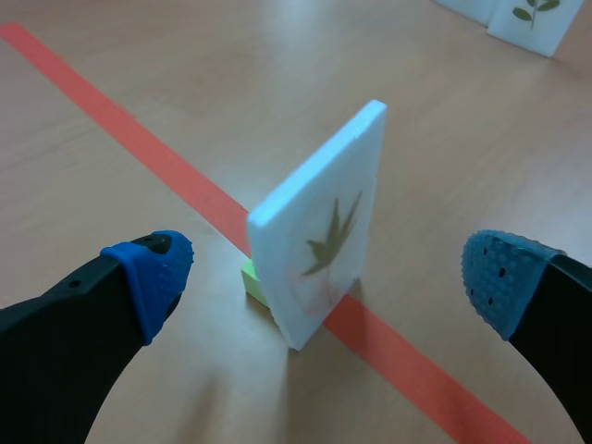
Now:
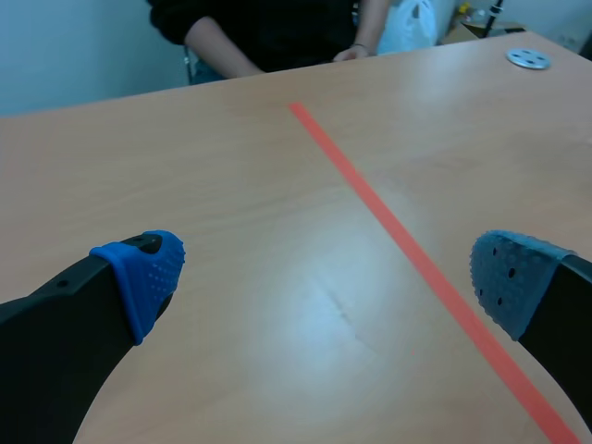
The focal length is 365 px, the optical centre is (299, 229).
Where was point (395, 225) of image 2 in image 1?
[175, 156]
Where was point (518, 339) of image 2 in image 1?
on the gripper
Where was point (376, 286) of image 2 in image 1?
hidden
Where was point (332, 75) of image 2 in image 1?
out of view
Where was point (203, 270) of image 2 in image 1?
out of view
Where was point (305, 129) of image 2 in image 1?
[26, 55]
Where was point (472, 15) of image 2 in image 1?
out of view
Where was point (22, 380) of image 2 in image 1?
on the gripper
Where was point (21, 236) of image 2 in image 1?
out of view
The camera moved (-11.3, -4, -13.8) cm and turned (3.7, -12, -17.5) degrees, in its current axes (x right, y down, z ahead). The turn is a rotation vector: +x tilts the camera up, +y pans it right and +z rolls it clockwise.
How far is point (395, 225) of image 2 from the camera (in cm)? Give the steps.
In image 1: (175, 156)
Lens distortion: small
Corrected for the turn = (175, 156) rotated by (-3.7, 12, 17.5) degrees = (278, 162)
Parallax in x = 278 - 395 = -117 px
Pixels from centre = 278 - 299 = -21 px
Depth = (focal length * move right - pixels from centre * move ahead) / parallax = (365 * (-11.3) - (-21) * (-13.8)) / (-117) = (-4124.5 - 289.8) / (-117) = -4414.3 / (-117) = 37.7 cm
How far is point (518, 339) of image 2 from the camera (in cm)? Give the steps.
In image 1: it moves with the camera, so can't triangulate
Depth ~ 9.3 cm
